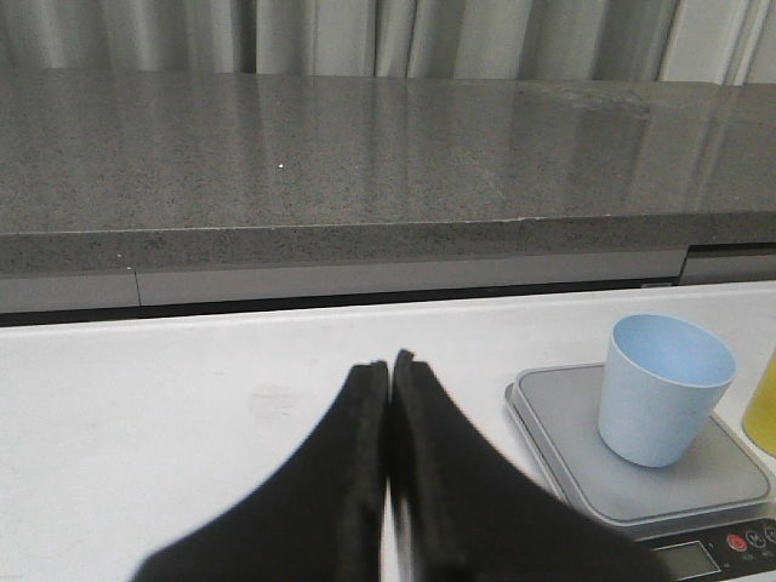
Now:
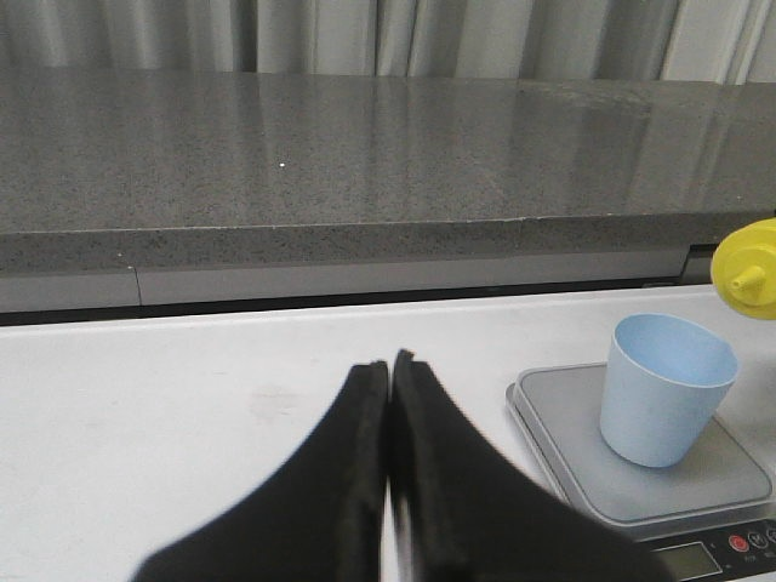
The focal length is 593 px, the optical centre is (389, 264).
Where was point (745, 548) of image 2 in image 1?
[743, 548]
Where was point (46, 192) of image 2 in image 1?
[46, 193]
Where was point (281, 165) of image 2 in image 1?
[281, 166]
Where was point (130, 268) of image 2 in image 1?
[129, 269]
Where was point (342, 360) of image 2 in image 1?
[342, 360]
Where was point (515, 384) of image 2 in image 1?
[514, 385]
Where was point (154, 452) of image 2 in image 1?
[154, 453]
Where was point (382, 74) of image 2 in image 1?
[381, 75]
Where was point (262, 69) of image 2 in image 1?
[261, 70]
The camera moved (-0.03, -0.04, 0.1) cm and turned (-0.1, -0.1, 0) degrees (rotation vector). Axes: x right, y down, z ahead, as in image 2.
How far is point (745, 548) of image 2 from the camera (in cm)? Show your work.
In image 1: (743, 548)
Lens distortion: small
Without the rotation = (743, 548) rotated by (0.1, 0.1, 0) degrees = (744, 547)
Disparity in x = 744 − 745 = -1 px, too small to triangulate
Depth ≈ 36.9 cm
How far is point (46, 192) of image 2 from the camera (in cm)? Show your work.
In image 1: (46, 193)
Lens distortion: small
Without the rotation = (46, 193) rotated by (0.1, 0.1, 0) degrees = (47, 192)
Disparity in x = 47 − 46 = 1 px, too small to triangulate
Depth ≈ 58.0 cm
